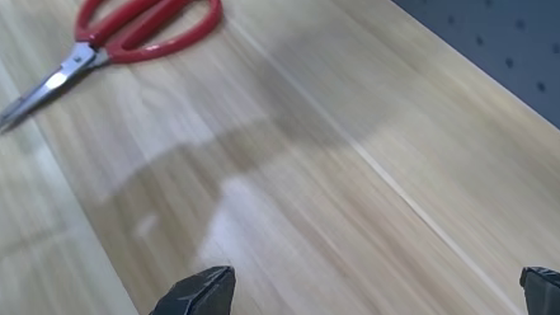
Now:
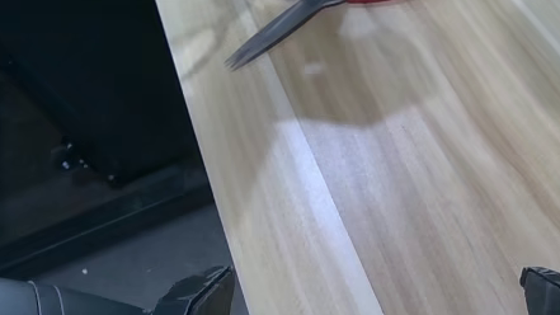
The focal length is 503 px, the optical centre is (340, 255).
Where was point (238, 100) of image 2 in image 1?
[2, 165]
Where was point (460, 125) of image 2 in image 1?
[219, 163]
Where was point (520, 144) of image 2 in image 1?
[272, 173]
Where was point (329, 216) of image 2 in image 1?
[99, 262]
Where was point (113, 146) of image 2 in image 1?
out of view
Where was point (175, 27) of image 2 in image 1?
out of view
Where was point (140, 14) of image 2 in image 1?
out of view
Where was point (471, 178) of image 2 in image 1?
[231, 208]
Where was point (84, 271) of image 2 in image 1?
out of view
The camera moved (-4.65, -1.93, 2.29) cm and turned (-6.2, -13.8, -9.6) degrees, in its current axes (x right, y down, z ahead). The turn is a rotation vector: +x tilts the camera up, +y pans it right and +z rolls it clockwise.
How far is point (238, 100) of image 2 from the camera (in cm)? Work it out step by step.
In image 1: (2, 165)
Lens distortion: too large to triangulate
Estimated depth ≈ 27.1 cm
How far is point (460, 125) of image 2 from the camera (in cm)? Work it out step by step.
In image 1: (219, 163)
Lens distortion: small
Without the rotation = (219, 163) rotated by (6.2, 13.8, 9.6) degrees = (362, 99)
Shift in x = 362 − 460 = -98 px
Pixels from centre = 362 − 340 = 22 px
Depth = (focal length × move right − pixels from centre × move ahead) / shift = (503 × (-4.65) − 22 × 2.29) / (-98) = (-2338.95 − 50.38) / (-98) = -2389.33 / (-98) = 24.4 cm
